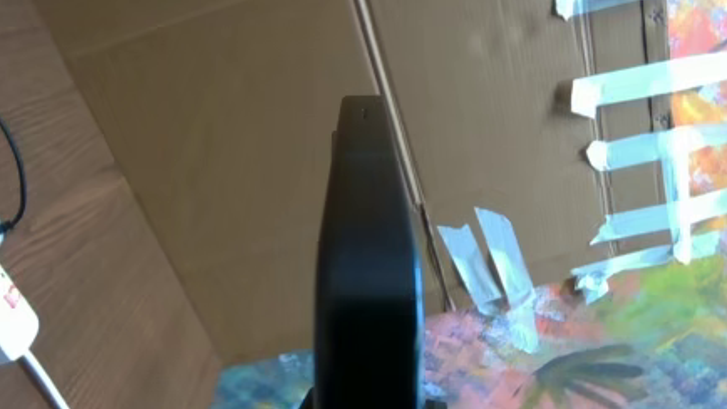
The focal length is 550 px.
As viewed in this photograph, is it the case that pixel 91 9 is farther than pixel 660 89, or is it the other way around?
pixel 660 89

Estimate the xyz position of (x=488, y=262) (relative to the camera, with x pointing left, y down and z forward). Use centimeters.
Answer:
(-22.5, 10.5, 97.5)

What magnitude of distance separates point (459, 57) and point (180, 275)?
60.8cm

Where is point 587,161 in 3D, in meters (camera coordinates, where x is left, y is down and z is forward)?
(-0.374, -0.071, 0.904)

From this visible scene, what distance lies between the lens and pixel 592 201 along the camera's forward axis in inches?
36.79

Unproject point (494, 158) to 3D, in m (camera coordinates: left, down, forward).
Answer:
(-0.217, -0.075, 0.897)

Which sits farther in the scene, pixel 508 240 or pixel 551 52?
pixel 508 240

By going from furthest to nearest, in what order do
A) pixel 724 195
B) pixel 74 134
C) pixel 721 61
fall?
pixel 724 195
pixel 721 61
pixel 74 134

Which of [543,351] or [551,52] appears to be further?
[543,351]

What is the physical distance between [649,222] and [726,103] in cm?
22.8

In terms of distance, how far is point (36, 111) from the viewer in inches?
28.62

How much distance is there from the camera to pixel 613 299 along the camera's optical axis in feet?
3.35

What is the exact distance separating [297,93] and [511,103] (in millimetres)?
337

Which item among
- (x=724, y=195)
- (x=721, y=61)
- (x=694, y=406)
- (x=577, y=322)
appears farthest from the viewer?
(x=694, y=406)

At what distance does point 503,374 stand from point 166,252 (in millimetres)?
693

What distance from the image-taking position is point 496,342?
1.05 meters

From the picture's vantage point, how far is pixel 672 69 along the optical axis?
0.85 meters

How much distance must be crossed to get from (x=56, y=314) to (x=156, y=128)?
1.116ft

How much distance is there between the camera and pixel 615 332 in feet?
3.45

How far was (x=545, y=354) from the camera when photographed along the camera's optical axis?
106.8 cm

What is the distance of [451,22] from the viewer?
813mm

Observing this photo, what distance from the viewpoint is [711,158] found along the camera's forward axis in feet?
2.99

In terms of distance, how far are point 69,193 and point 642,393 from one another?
3.714 feet
